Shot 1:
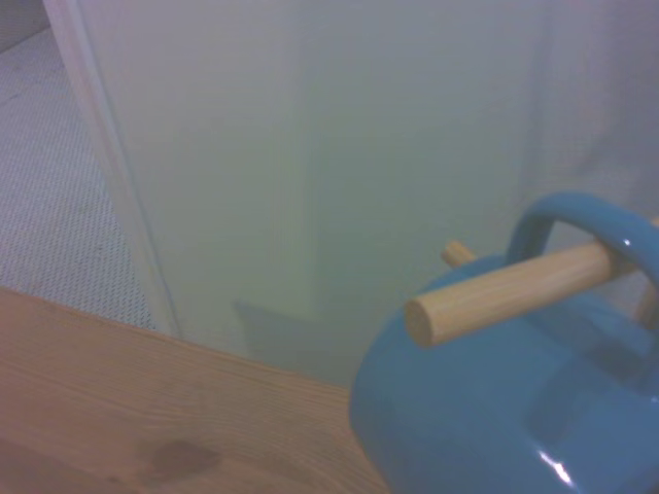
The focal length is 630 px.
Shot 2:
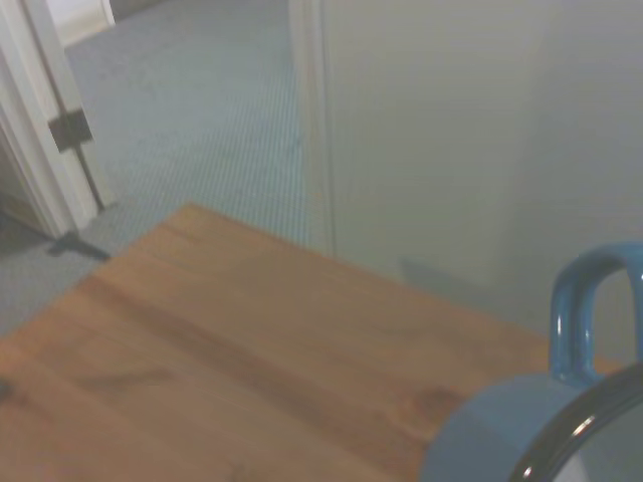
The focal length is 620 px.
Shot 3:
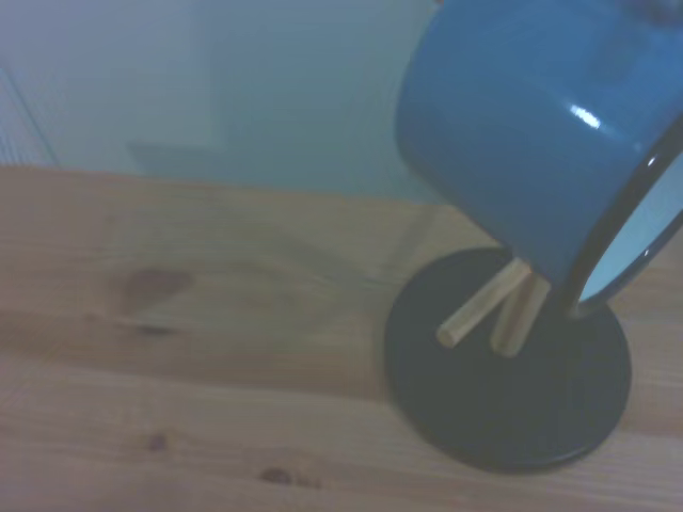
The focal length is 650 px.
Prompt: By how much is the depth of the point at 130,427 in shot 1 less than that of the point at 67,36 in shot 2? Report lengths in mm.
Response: 2045 mm.

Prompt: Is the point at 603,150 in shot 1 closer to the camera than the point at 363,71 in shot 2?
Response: Yes.

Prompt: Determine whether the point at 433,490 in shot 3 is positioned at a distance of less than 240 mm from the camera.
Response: No.

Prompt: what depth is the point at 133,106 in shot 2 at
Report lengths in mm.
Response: 2183 mm.

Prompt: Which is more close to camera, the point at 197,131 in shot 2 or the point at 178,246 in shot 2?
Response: The point at 178,246 in shot 2.

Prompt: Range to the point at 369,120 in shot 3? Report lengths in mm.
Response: 786 mm.

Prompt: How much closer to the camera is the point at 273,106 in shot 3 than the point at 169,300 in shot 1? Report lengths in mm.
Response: 241 mm.

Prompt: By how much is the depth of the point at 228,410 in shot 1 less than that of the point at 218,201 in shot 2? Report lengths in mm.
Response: 1274 mm.

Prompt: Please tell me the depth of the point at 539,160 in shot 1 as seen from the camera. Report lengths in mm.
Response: 602 mm.

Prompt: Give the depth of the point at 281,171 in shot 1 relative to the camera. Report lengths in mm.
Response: 750 mm.

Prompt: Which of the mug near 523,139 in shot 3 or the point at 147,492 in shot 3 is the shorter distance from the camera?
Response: The mug near 523,139 in shot 3.

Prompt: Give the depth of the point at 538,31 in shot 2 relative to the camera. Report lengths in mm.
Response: 613 mm.

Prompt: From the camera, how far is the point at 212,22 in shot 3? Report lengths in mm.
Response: 719 mm.

